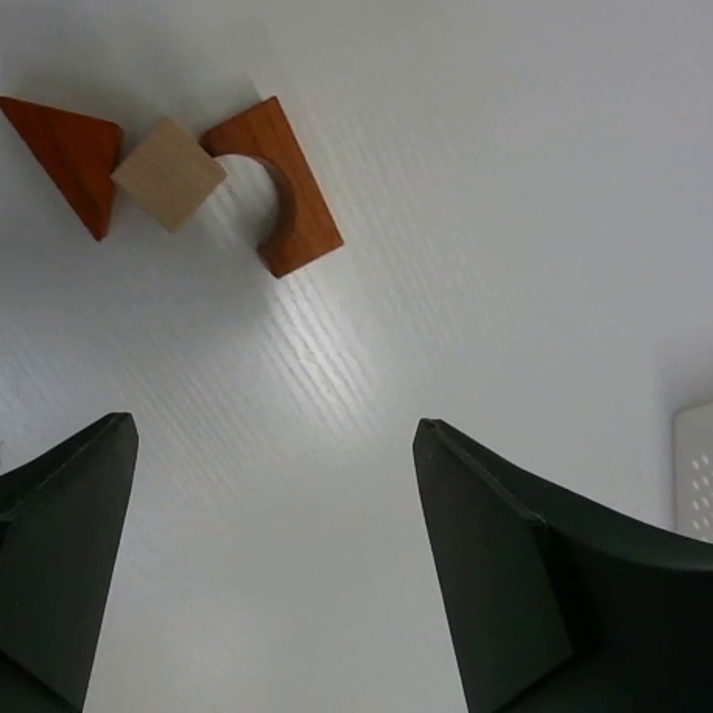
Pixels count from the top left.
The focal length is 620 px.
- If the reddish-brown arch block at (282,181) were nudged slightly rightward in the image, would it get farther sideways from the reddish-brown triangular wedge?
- yes
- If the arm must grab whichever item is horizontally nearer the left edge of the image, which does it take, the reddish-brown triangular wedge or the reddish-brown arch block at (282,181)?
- the reddish-brown triangular wedge
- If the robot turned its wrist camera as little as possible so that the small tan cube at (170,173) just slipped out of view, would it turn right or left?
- right
